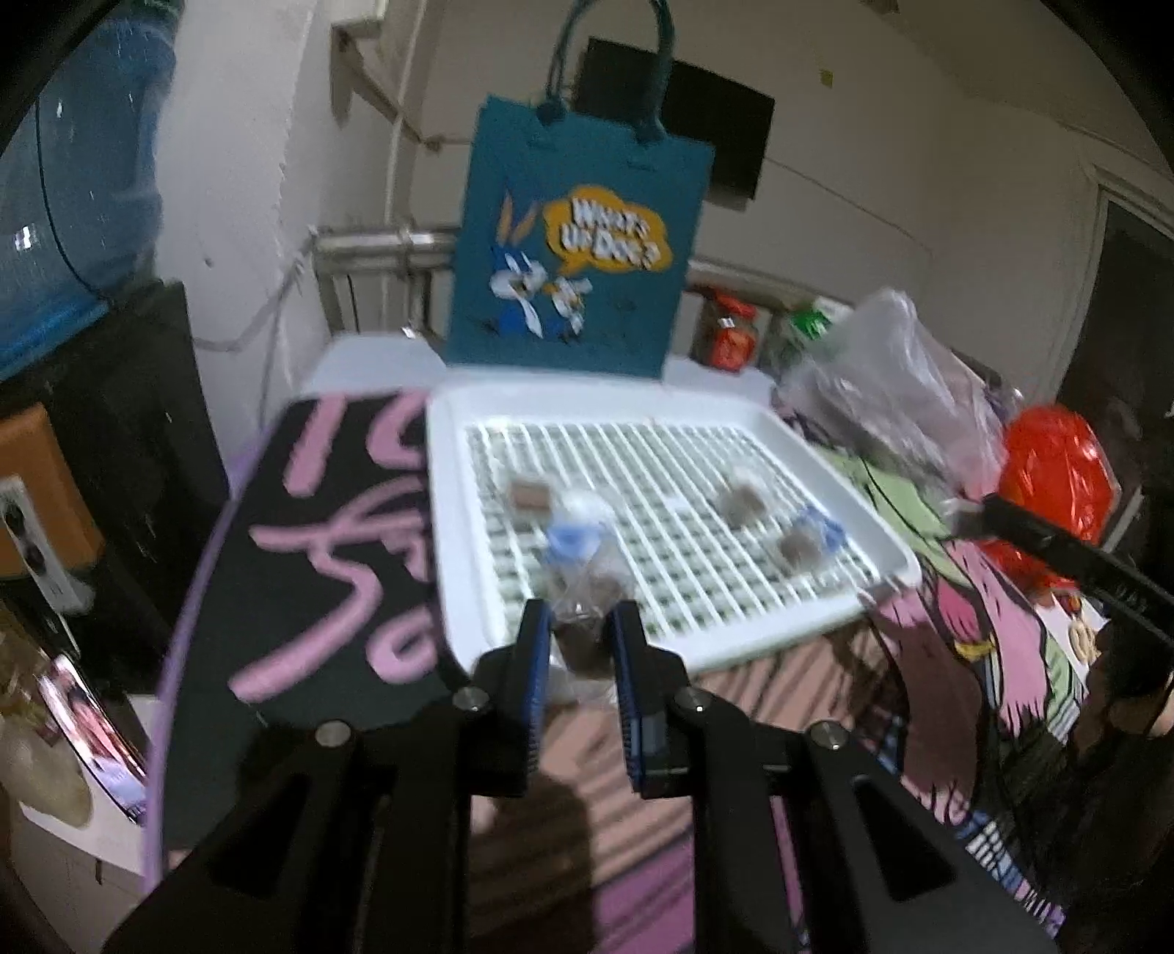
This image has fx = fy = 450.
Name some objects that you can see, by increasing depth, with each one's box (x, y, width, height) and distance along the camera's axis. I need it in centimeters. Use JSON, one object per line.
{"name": "clear plastic bag", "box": [546, 492, 89, 211], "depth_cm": 10.8}
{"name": "white tray", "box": [428, 376, 492, 296], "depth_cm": 24.1}
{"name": "teal tote bag", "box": [445, 0, 267, 377], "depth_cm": 42.6}
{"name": "clear plastic bag", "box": [779, 289, 227, 210], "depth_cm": 43.9}
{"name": "red lid jar", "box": [690, 289, 68, 84], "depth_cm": 56.5}

